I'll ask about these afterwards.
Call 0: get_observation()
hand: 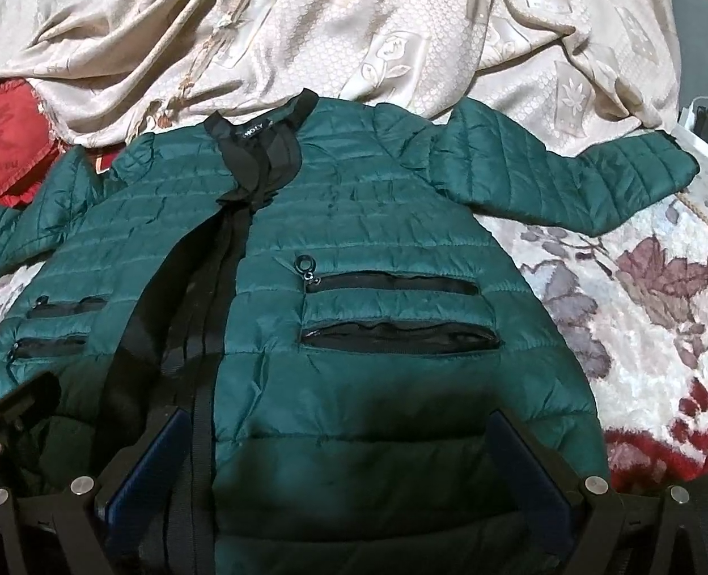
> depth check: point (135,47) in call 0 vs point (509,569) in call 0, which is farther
point (135,47) in call 0
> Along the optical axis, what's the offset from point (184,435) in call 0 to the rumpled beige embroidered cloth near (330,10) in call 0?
around 14.0 in
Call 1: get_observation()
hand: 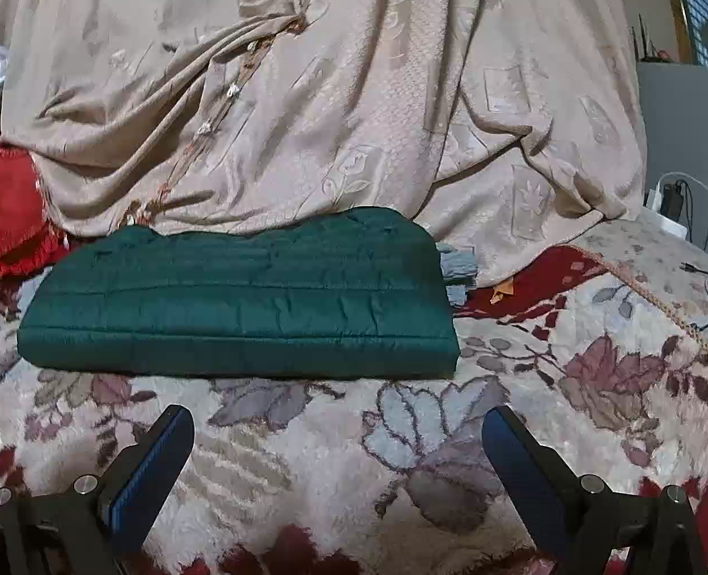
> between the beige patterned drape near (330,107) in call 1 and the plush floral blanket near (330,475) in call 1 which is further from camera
the beige patterned drape
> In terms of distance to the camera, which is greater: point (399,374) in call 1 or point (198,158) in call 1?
point (198,158) in call 1
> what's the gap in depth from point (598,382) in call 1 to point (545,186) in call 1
around 9.3 in
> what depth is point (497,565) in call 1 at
around 5.7 in
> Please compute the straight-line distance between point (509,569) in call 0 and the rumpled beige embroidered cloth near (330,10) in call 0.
around 27.1 in
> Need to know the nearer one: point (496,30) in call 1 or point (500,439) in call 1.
point (500,439) in call 1
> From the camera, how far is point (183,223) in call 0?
around 12.1 in
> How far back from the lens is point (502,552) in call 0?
around 4.2 in
